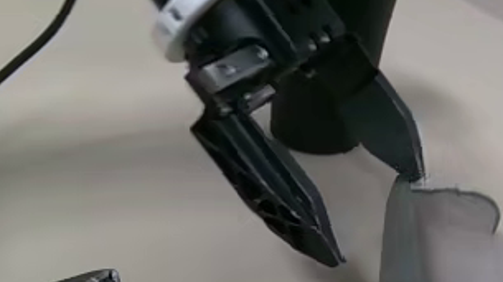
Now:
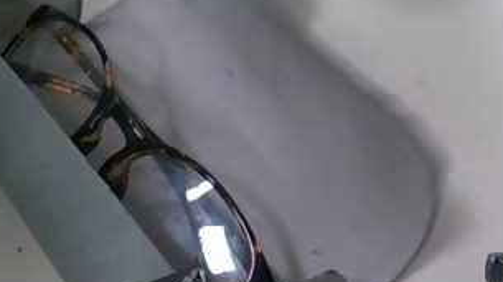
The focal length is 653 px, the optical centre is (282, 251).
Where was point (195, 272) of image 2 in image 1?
on the gripper
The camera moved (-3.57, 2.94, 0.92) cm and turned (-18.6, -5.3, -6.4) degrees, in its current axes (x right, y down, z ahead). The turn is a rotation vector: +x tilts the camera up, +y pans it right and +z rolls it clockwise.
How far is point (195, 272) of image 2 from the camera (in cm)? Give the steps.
Match in image 1: it moves with the camera, so can't triangulate
Estimated depth ≈ 9.8 cm
